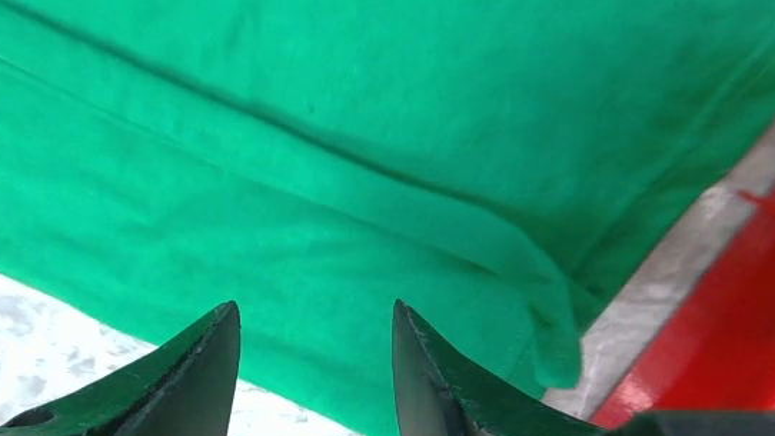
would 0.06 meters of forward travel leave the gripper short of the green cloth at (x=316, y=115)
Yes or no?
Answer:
Yes
